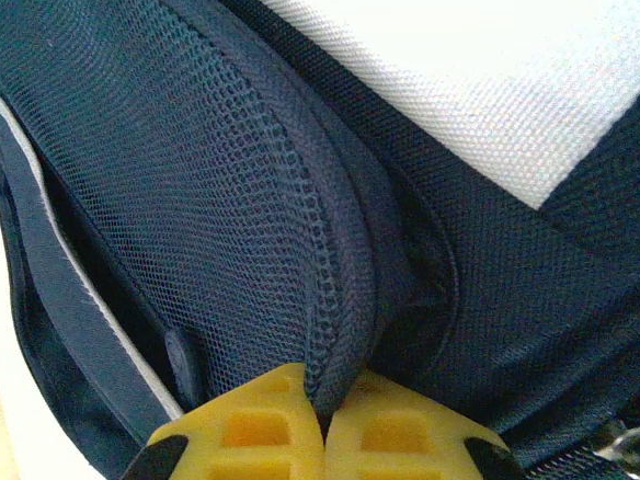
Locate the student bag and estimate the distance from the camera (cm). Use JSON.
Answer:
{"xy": [190, 192], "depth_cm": 10.8}

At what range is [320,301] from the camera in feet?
0.250

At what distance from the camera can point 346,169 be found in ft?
0.257

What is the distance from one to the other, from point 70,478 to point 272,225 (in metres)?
0.501

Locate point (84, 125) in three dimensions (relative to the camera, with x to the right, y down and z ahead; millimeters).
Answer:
(-74, -36, 134)

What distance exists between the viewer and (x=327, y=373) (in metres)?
0.075

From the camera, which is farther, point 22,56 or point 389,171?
point 22,56

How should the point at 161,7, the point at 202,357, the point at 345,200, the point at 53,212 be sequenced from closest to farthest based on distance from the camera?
the point at 345,200 → the point at 161,7 → the point at 202,357 → the point at 53,212

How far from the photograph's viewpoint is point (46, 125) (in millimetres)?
149

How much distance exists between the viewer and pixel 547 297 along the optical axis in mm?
75

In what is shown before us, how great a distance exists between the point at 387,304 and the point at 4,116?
7.21 inches

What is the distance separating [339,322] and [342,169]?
0.027 metres

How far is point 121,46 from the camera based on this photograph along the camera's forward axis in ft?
0.363

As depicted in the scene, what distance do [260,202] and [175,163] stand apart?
0.105 ft

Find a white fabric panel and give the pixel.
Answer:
(465, 58)

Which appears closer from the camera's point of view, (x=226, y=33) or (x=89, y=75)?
(x=226, y=33)

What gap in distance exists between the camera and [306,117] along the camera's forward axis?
0.265 ft

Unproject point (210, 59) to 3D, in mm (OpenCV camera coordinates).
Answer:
(-23, -38, 90)

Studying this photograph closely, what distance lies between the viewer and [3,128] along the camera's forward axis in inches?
7.00
